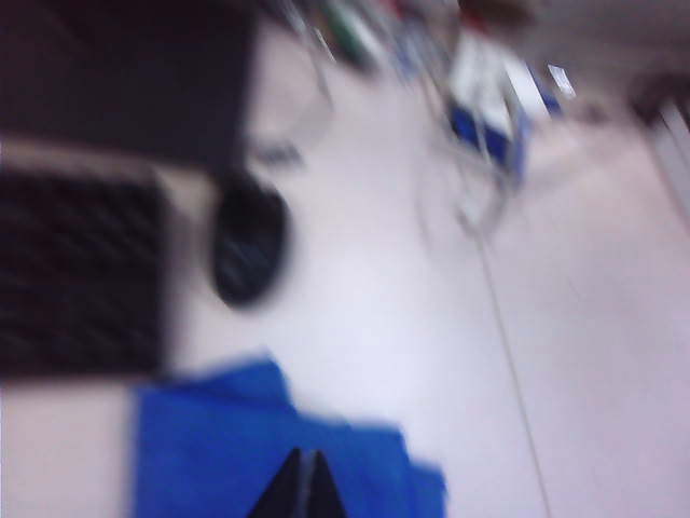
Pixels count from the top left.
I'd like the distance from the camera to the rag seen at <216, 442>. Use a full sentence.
The camera is separated from the rag seen at <216, 442> by 28.7 centimeters.
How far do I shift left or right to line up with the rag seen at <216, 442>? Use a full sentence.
To line the gripper up with the rag seen at <216, 442>, it needs to move 7.3 centimeters to the left.
